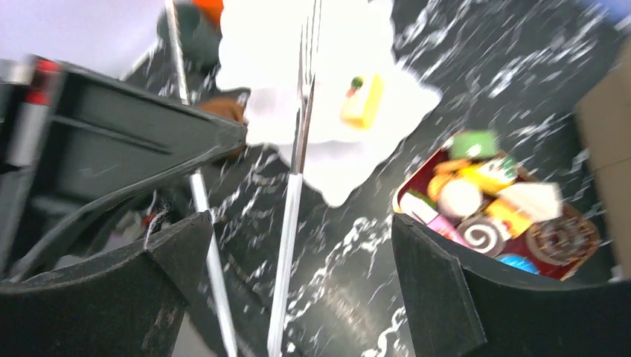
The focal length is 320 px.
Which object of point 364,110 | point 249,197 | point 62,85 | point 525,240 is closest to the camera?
point 62,85

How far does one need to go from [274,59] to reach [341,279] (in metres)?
0.35

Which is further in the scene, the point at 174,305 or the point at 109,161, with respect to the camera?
the point at 109,161

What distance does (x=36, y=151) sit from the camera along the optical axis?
134mm

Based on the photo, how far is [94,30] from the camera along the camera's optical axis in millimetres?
632

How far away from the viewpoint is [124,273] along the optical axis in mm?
81

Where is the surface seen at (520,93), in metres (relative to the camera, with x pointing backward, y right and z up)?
(-0.500, 0.320, 0.138)

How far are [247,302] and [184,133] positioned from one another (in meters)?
0.45

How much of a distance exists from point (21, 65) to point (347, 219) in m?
0.45

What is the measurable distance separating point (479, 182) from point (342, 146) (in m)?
0.22

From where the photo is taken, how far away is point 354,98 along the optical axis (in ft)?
1.26

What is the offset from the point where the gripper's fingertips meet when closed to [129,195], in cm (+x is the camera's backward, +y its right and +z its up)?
(-0.3, -8.1, 1.1)

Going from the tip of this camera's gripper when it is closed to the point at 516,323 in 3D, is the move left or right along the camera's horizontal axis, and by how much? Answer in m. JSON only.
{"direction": "right", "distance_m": 0.044}

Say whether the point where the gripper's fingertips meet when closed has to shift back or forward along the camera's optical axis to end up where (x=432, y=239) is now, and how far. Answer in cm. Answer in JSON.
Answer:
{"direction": "back", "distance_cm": 4.5}

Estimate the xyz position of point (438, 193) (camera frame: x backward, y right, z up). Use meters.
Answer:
(-0.485, 0.185, -0.018)

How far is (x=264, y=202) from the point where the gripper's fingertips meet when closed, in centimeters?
42.6

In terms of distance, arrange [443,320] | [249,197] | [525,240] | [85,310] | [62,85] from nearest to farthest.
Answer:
[85,310] → [443,320] → [62,85] → [525,240] → [249,197]

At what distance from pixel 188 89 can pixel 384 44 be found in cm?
41.7

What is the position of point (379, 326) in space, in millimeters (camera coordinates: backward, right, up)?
(-488, 96, -219)

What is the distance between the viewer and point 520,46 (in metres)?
0.51

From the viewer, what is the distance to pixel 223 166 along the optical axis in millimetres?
598

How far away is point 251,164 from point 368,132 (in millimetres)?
259

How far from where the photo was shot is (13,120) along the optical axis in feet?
0.45

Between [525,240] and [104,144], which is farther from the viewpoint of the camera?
[525,240]

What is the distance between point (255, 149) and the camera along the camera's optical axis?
1.933 ft

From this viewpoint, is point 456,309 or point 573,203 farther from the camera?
point 573,203

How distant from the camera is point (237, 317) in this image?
1.781 ft
